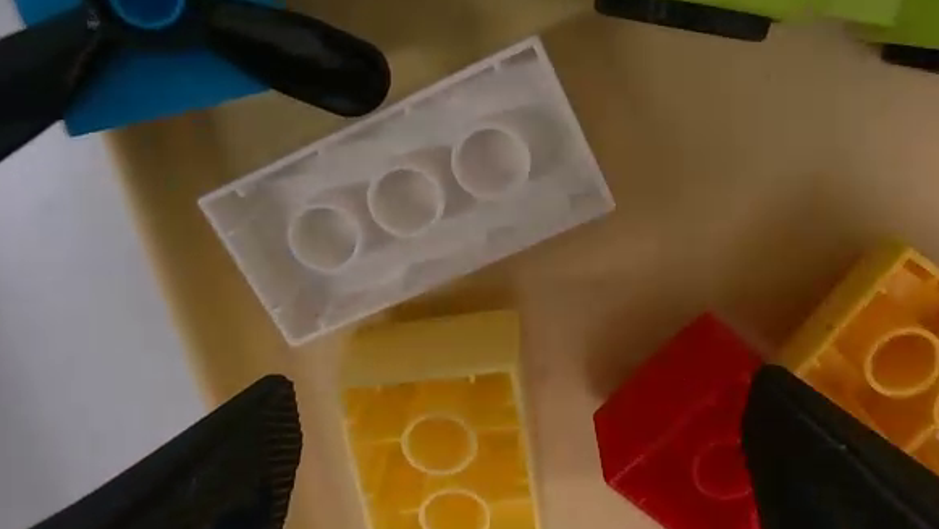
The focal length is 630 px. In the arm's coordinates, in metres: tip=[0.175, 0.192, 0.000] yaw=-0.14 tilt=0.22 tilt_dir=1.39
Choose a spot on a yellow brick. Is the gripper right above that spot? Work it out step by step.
Yellow brick: at (445, 457)
Going straight down, the gripper lands at: (518, 335)
Offset right in the picture ≈ -0.014 m
Offset up in the picture ≈ -0.022 m
Picture right, in the arm's axes = (cos(yaw), sin(yaw)) = (cos(-0.14), sin(-0.14)) = (0.990, -0.140)
Picture up, in the arm's axes = (-sin(yaw), cos(yaw)) = (0.140, 0.990)
Move = offset right × picture right + offset up × picture up = -0.014 × (0.990, -0.140) + (-0.022) × (0.140, 0.990) = (-0.017, -0.020) m
Target = tip + move = (0.175, 0.192) + (-0.017, -0.020) = (0.158, 0.172) m
Length of the move = √((-0.017)² + (-0.020)²) = 0.026 m
Lined up (within 0.02 m)? 0.026 ≥ 0.02, so no
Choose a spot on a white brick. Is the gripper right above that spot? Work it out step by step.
White brick: at (408, 188)
Going straight down, the gripper lands at: (518, 335)
Offset right in the picture ≈ -0.020 m
Offset up in the picture ≈ 0.026 m
Picture right, in the arm's axes = (cos(yaw), sin(yaw)) = (cos(-0.14), sin(-0.14)) = (0.990, -0.140)
Picture up, in the arm's axes = (-sin(yaw), cos(yaw)) = (0.140, 0.990)
Move = offset right × picture right + offset up × picture up = -0.020 × (0.990, -0.140) + 0.026 × (0.140, 0.990) = (-0.016, 0.029) m
Target = tip + move = (0.175, 0.192) + (-0.016, 0.029) = (0.159, 0.221) m
Length of the move = √((-0.016)² + 0.029²) = 0.033 m
Lined up (within 0.02 m)? 0.033 ≥ 0.02, so no
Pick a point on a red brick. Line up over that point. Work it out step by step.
Red brick: at (689, 423)
Going straight down, the gripper lands at: (518, 335)
Offset right in the picture ≈ 0.031 m
Offset up in the picture ≈ -0.014 m
Picture right, in the arm's axes = (cos(yaw), sin(yaw)) = (cos(-0.14), sin(-0.14)) = (0.990, -0.140)
Picture up, in the arm's axes = (-sin(yaw), cos(yaw)) = (0.140, 0.990)
Move = offset right × picture right + offset up × picture up = 0.031 × (0.990, -0.140) + (-0.014) × (0.140, 0.990) = (0.029, -0.018) m
Target = tip + move = (0.175, 0.192) + (0.029, -0.018) = (0.204, 0.174) m
Length of the move = √(0.029² + (-0.018)²) = 0.034 m
Lined up before the move (within 0.02 m)? 0.034 ≥ 0.02, so no
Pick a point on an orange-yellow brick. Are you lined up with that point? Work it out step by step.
Orange-yellow brick: at (923, 366)
Going straight down, the gripper lands at: (518, 335)
Offset right in the picture ≈ 0.073 m
Offset up in the picture ≈ -0.004 m
Picture right, in the arm's axes = (cos(yaw), sin(yaw)) = (cos(-0.14), sin(-0.14)) = (0.990, -0.140)
Picture up, in the arm's axes = (-sin(yaw), cos(yaw)) = (0.140, 0.990)
Move = offset right × picture right + offset up × picture up = 0.073 × (0.990, -0.140) + (-0.004) × (0.140, 0.990) = (0.072, -0.014) m
Target = tip + move = (0.175, 0.192) + (0.072, -0.014) = (0.247, 0.178) m
Length of the move = √(0.072² + (-0.014)²) = 0.073 m
Lined up (within 0.02 m)? 0.073 ≥ 0.02, so no
